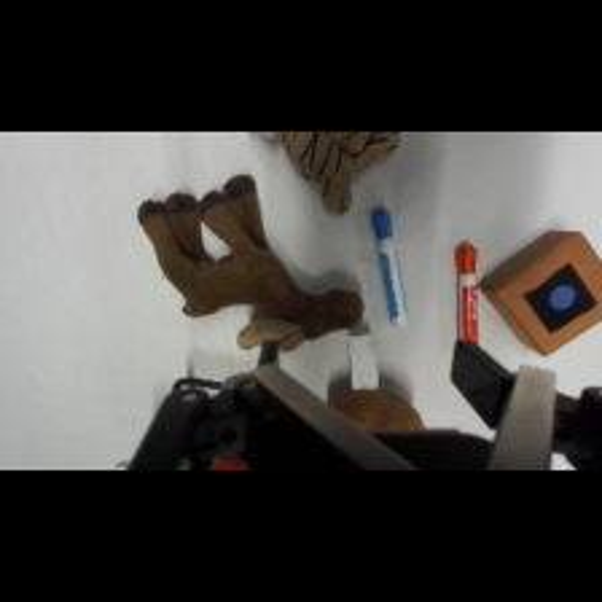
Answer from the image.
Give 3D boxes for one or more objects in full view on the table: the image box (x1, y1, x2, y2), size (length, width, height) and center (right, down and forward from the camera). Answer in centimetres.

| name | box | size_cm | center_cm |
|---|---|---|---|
| brown plush toy | [140, 177, 363, 352] | [21.5, 13.2, 6.7] | [-6.0, -2.9, 31.9] |

